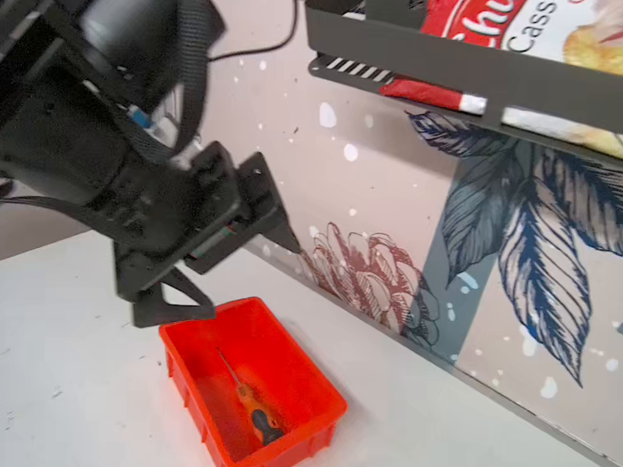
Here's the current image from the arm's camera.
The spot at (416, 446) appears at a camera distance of 45.3 cm.
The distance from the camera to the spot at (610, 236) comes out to 45.8 cm.
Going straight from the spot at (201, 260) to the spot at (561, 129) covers 27.6 cm.
